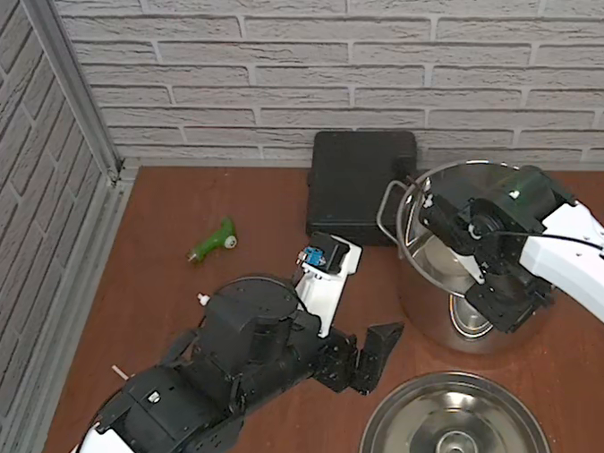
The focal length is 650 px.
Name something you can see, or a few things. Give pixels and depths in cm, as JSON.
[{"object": "green plastic tap fitting", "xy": [224, 235], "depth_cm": 109.3}, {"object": "black plastic tool case", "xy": [350, 170], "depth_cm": 116.0}]
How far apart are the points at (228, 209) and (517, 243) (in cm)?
70.4
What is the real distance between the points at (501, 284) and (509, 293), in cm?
3.0
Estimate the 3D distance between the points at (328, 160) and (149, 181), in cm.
34.6
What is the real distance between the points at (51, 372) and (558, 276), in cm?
80.4
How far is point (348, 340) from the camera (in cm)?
59.9
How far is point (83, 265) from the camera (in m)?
1.143
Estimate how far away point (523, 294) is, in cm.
69.0
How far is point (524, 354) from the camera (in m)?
0.986
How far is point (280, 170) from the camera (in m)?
1.212
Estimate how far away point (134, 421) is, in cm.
48.8
